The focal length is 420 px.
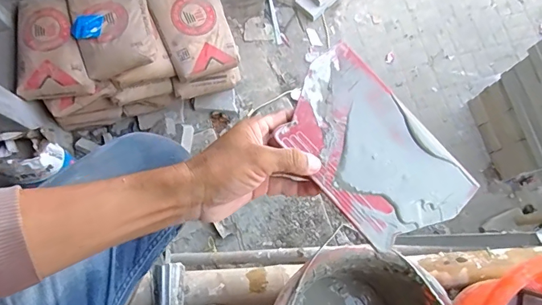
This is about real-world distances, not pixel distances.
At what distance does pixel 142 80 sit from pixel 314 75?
201.0 cm

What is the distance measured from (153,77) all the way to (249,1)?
89.0 centimetres

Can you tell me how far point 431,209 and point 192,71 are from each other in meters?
1.995

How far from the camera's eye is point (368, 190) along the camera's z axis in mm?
427

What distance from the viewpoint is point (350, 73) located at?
1.508ft

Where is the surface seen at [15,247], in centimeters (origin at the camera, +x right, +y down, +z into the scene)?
(-20.1, 7.5, 33.2)

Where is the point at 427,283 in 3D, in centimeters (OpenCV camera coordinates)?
(20.5, 17.1, 55.3)

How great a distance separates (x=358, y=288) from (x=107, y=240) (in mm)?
447

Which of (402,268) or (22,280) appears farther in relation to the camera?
(402,268)

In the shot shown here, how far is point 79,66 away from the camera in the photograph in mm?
2118

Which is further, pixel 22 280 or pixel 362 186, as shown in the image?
pixel 362 186

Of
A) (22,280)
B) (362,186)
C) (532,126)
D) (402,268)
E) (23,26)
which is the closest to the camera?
(22,280)

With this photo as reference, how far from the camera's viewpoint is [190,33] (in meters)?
2.276

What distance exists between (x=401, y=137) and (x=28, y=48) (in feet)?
7.042

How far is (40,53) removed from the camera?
80.51 inches

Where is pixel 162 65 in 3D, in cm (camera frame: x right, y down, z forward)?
(-57.8, -46.6, 225.3)

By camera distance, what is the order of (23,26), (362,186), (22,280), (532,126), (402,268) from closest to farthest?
1. (22,280)
2. (362,186)
3. (402,268)
4. (23,26)
5. (532,126)

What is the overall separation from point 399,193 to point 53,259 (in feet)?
1.077

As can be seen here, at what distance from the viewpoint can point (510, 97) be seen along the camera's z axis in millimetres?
2477

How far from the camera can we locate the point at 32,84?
2101mm

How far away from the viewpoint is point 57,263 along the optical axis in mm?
358

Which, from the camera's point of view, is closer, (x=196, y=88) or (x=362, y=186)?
(x=362, y=186)

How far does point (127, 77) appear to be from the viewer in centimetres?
221.7
